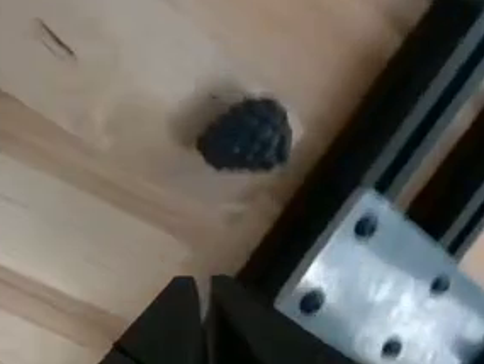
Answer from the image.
The real-world width of the dark berry is close to 2.8 centimeters.
The image puts the dark berry at a depth of 16.4 centimeters.
